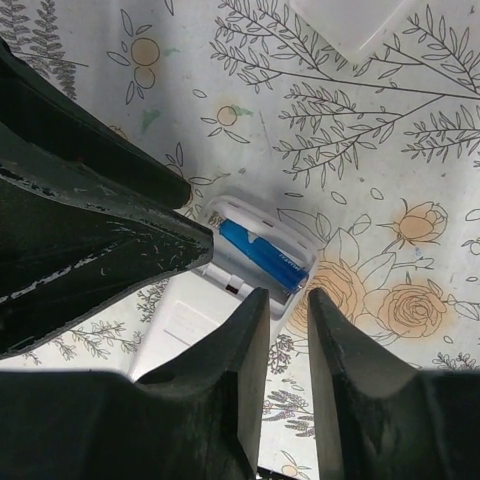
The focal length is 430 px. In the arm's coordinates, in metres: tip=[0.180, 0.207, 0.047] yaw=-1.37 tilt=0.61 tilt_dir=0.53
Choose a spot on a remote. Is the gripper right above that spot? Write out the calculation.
Remote: at (187, 320)
Spot straight below the gripper: (305, 267)
Offset right in the image ≈ -0.052 m
Offset up in the image ≈ -0.027 m
Image right, in the arm's axes = (cos(yaw), sin(yaw)) = (cos(-1.37), sin(-1.37)) = (0.199, -0.980)
Image up, in the arm's axes = (-sin(yaw), cos(yaw)) = (0.980, 0.199)
Move = offset right * image right + offset up * image up = -0.052 * (0.199, -0.980) + (-0.027) * (0.980, 0.199) = (-0.037, 0.046) m
Target = tip + move = (0.180, 0.207) + (-0.037, 0.046) = (0.143, 0.253) m
Length of the move = sqrt((-0.037)^2 + 0.046^2) = 0.059 m
Lined up (within 0.02 m)? 0.059 >= 0.02, so no
